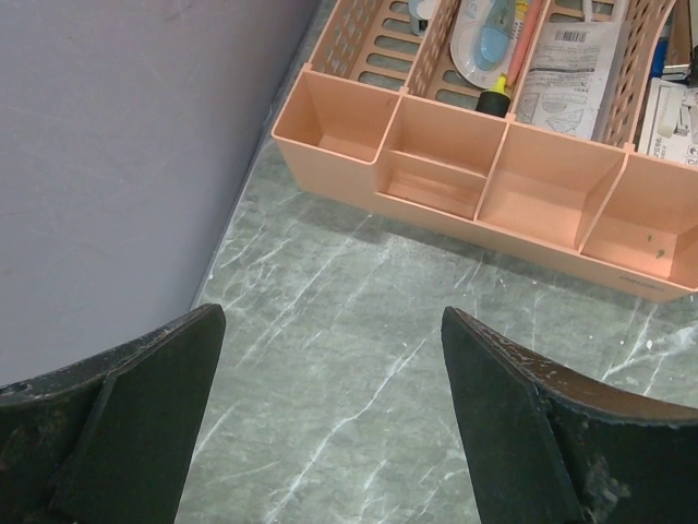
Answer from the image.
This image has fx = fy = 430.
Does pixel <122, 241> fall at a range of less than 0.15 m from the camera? No.
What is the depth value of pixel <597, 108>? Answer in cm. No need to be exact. 36 cm.
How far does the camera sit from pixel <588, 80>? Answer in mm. 371 mm.
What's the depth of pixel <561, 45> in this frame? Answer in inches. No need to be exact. 16 in.
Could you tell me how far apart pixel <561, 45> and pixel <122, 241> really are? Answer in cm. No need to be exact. 42 cm.
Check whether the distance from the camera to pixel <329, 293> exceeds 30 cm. Yes.
